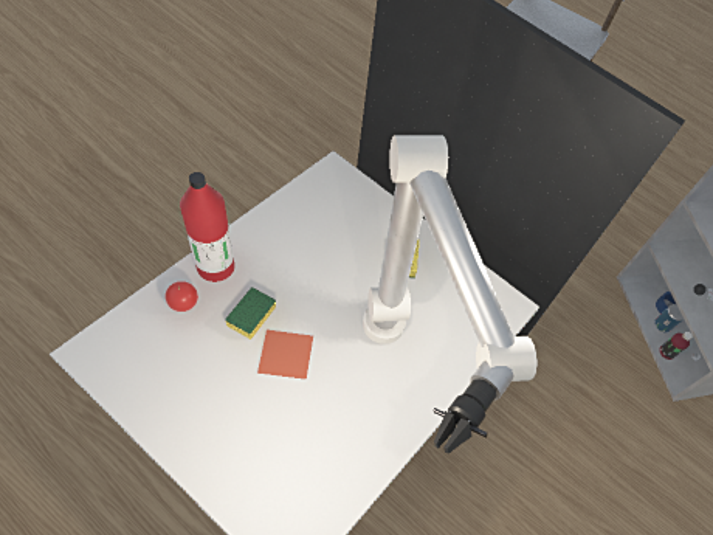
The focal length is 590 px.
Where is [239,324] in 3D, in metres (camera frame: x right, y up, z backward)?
(-0.258, -0.128, -1.328)

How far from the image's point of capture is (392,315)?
127.9cm

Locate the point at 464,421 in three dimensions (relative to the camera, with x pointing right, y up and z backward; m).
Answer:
(0.168, -0.239, -0.902)

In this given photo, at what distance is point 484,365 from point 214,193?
0.643 meters

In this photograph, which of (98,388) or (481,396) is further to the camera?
(98,388)

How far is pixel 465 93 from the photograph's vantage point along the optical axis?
4.589ft

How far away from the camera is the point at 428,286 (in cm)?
146.5

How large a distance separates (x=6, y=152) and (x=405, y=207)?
2112mm

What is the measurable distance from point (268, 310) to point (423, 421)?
0.428 meters

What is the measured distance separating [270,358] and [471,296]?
1.768ft

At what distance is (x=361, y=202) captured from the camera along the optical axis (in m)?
1.593

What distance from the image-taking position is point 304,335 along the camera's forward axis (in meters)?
1.358

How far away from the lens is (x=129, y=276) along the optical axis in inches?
88.31

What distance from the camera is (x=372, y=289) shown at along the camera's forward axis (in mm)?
1288

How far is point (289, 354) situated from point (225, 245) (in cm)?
27.7

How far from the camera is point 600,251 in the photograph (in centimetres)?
250.8

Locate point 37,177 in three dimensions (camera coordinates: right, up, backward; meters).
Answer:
(-1.248, 0.350, -2.455)

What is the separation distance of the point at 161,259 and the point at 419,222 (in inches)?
58.31

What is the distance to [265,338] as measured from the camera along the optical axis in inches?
52.97
